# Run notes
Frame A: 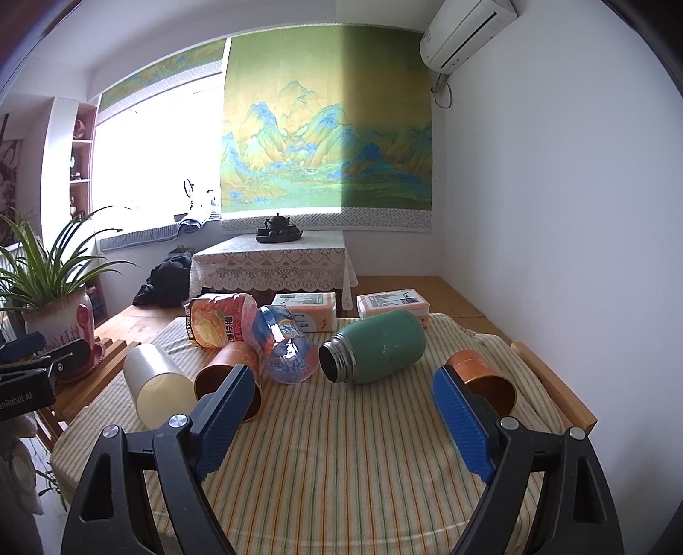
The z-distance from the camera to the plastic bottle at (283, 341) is 299 millimeters.
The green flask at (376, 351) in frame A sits 291 millimeters from the camera.
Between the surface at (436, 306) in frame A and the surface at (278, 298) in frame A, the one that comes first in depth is the surface at (278, 298) in frame A.
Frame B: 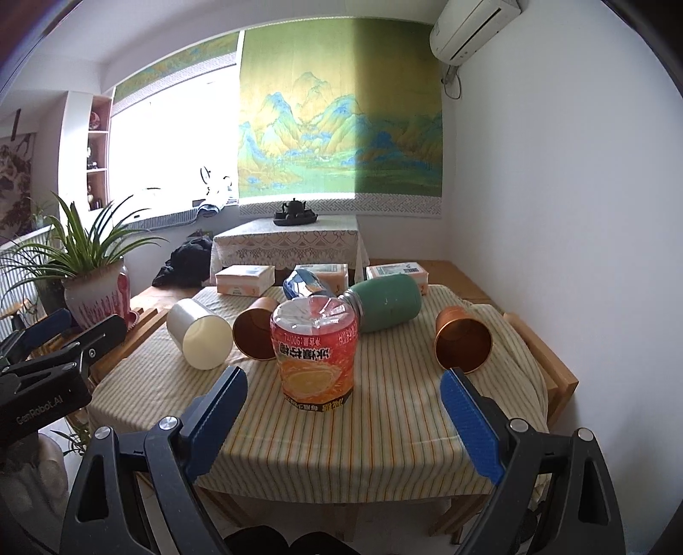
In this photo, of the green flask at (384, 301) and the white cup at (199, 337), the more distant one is the green flask.
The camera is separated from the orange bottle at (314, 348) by 220 millimeters.
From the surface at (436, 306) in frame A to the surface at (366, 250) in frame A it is 674 millimeters.
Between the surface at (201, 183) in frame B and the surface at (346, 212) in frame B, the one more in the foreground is the surface at (346, 212) in frame B.
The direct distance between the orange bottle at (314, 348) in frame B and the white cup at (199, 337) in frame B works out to 166 millimeters.
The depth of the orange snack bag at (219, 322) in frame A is 343 millimeters.
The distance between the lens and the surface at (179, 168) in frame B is 2258 millimeters.
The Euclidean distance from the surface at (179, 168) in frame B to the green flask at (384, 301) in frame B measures 3015 millimeters.
